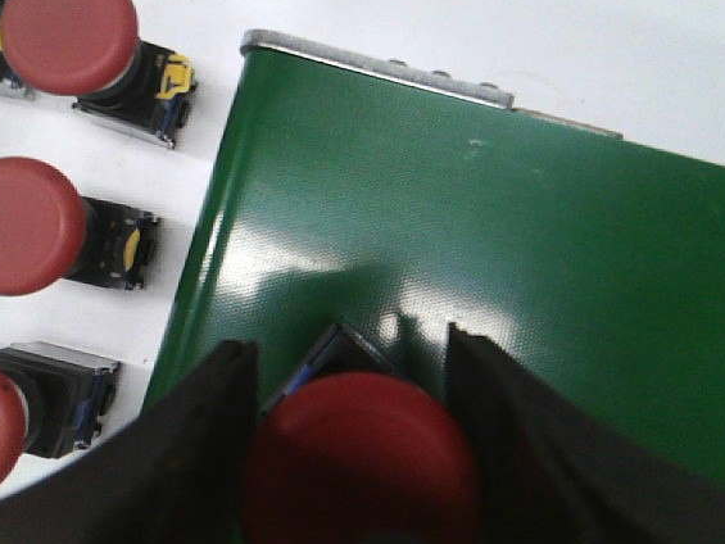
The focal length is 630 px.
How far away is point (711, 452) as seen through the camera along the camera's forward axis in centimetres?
17.6

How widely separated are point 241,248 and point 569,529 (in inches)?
4.76

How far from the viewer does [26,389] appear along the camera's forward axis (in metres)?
0.192

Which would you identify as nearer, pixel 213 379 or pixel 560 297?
pixel 213 379

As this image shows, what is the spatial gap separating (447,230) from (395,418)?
3.42 inches

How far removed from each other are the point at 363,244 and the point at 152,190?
0.110m

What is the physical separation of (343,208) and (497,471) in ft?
0.309

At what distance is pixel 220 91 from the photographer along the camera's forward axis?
0.246 metres

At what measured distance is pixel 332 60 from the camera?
17.6cm

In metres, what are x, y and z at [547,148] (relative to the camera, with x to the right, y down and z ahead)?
(0.052, -0.035, 0.178)

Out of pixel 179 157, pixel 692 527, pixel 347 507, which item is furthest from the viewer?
pixel 179 157

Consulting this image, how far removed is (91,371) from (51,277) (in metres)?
0.061

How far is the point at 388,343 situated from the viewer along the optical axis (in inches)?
6.89

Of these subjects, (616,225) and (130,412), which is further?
(130,412)

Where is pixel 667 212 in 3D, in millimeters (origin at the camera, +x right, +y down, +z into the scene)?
(85, -17, 178)

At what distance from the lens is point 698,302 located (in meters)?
0.177

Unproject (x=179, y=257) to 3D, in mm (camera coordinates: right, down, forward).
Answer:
(-71, -6, 244)

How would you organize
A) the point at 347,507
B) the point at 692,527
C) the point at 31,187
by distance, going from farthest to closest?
the point at 31,187
the point at 347,507
the point at 692,527

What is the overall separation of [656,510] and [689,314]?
12.5 centimetres

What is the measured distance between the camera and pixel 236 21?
0.248 metres

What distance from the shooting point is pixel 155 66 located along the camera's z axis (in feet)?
0.681

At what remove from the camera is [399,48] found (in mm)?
250

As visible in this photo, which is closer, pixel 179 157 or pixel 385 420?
pixel 385 420
